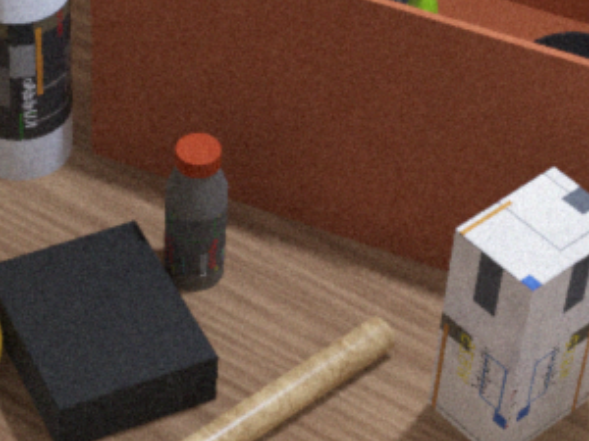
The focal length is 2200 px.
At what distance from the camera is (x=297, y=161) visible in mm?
1533

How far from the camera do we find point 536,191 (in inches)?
53.99

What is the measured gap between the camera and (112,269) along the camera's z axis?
1471mm

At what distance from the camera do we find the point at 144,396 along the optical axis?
1.42 meters

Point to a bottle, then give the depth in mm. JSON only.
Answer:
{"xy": [195, 214], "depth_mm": 1466}

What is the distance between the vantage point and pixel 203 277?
151.2 centimetres

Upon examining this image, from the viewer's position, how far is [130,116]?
1.57 m

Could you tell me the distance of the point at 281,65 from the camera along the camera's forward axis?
4.845 ft
